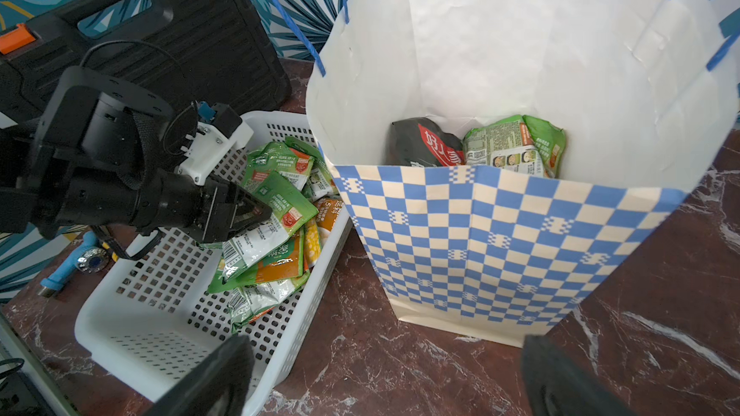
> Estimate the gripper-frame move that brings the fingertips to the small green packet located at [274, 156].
18.6 centimeters left, then 8.1 centimeters down, then 38.1 centimeters forward
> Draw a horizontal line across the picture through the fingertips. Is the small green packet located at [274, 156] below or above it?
above
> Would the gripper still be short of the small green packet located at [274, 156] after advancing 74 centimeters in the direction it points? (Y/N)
N
